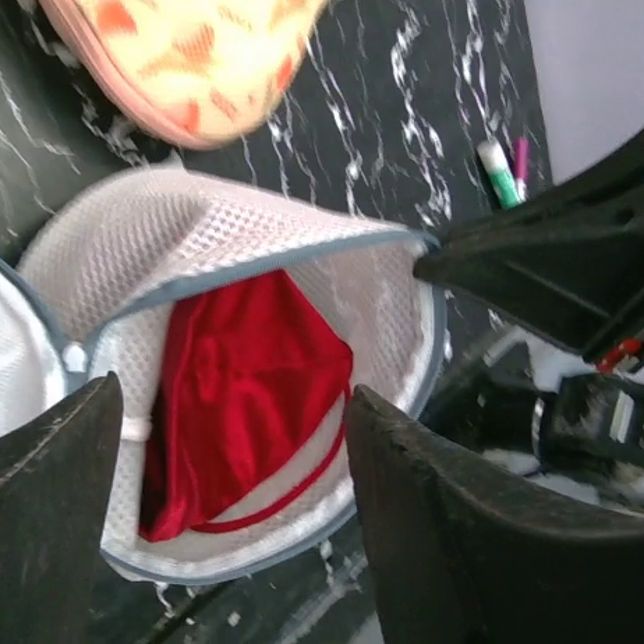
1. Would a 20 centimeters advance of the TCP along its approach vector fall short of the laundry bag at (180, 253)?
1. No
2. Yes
1
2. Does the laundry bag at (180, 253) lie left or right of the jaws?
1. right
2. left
2
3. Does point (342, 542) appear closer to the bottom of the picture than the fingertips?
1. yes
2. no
1
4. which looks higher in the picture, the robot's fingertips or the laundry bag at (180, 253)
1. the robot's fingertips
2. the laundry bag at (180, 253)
2
